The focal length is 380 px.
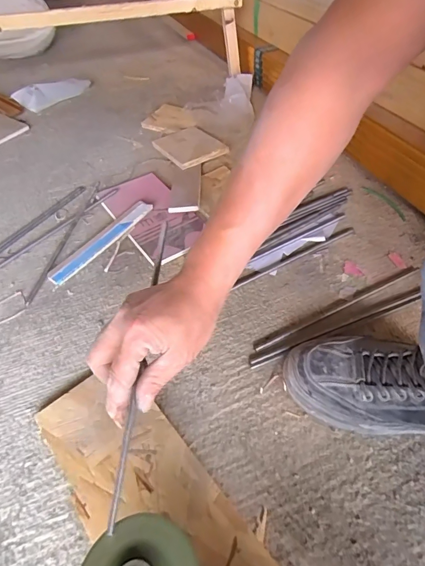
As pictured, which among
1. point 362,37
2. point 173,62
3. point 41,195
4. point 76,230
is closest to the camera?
point 362,37

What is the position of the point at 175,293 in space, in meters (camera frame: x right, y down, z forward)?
(-0.030, 0.006, 0.319)

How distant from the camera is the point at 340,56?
0.864ft

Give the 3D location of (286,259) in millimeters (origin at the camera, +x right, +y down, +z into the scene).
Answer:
(116, -41, 585)

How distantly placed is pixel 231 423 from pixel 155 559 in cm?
16.7

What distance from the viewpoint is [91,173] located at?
754 millimetres

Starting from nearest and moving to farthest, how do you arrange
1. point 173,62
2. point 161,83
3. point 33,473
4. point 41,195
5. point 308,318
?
point 33,473
point 308,318
point 41,195
point 161,83
point 173,62

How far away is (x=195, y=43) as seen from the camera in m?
1.289

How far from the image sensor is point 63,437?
0.423 m

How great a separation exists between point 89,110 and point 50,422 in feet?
2.692

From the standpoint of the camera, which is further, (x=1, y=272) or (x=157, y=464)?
(x=1, y=272)

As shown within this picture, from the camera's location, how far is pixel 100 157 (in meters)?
0.804

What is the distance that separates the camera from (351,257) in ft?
1.926

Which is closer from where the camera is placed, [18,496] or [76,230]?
[18,496]

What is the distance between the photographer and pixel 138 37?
4.325 ft

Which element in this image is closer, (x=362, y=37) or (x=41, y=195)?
(x=362, y=37)

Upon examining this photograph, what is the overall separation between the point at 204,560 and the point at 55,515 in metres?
0.148

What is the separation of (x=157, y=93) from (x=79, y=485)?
93.7 cm

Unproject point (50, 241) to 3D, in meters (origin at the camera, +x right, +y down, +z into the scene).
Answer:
(-0.270, -0.074, 0.635)

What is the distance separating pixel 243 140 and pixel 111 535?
2.305 feet

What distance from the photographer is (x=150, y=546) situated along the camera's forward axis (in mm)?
290

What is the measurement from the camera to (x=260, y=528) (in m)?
0.376

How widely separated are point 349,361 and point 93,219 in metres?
0.478
